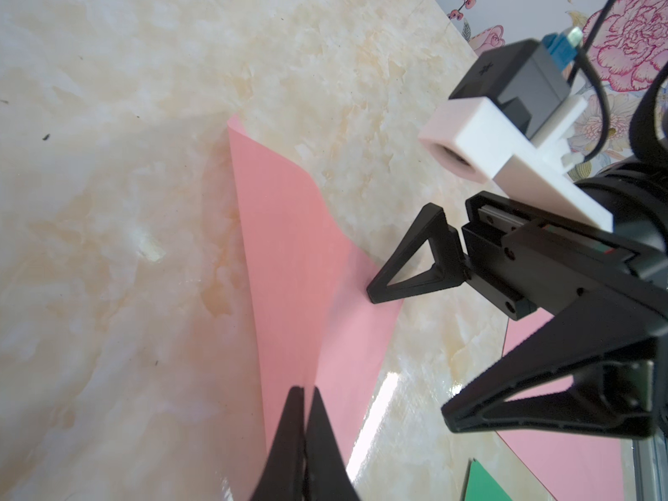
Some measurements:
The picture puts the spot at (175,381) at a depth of 13.4 centimeters.
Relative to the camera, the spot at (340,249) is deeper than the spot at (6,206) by 10.3 centimeters.
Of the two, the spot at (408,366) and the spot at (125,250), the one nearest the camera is the spot at (125,250).
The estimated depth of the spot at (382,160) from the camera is 28.6 centimeters.
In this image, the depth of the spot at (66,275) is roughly 12.1 centimeters.
